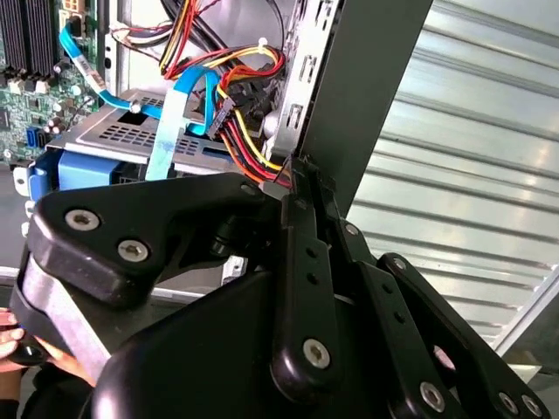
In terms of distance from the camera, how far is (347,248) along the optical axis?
0.371ft

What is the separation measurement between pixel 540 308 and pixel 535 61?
37.0cm

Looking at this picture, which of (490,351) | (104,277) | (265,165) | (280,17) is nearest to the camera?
(104,277)

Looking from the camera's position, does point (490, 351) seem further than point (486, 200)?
No

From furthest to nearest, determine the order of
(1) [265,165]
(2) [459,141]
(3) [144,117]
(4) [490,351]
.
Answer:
(2) [459,141]
(3) [144,117]
(1) [265,165]
(4) [490,351]

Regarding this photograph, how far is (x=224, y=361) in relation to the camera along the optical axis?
0.202 feet

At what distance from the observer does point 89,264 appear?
0.211 feet

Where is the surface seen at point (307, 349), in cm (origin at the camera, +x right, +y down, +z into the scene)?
(0.6, 2.6, 6.4)

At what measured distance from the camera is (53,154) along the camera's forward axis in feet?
0.616

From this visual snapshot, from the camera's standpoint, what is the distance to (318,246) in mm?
98

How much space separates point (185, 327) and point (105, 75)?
0.302m

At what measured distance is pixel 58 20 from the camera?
270 mm

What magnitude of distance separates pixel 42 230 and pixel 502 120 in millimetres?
414

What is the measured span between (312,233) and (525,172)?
1.292 feet

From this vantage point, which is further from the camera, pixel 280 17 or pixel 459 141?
pixel 459 141

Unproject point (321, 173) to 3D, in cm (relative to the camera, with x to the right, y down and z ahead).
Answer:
(2.0, -1.6, 16.2)

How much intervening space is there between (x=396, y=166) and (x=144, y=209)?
337mm

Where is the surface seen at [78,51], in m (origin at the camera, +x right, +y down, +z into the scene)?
(-0.140, -0.109, 0.239)

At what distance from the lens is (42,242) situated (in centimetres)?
6.6

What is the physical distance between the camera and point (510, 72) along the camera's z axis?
0.331 meters

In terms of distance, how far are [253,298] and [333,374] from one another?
0.026 metres

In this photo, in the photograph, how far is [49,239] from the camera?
6.5cm
